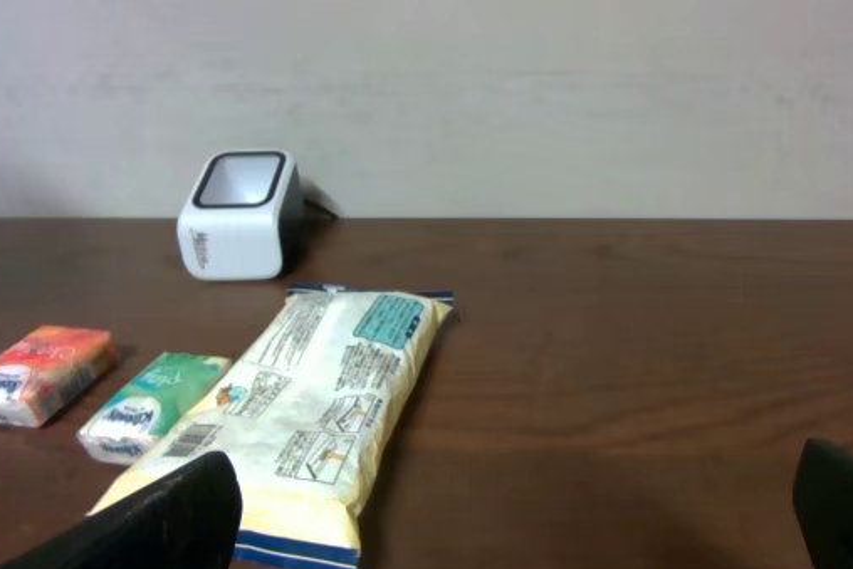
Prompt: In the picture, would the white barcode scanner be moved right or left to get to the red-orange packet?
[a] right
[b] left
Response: b

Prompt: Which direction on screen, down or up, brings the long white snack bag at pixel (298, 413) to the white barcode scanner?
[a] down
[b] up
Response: b

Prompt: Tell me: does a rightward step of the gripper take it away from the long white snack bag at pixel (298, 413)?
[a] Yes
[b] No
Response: a

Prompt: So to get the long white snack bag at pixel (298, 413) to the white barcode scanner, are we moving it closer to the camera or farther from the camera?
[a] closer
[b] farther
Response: b

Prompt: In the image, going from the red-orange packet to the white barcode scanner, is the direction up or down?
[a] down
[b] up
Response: b

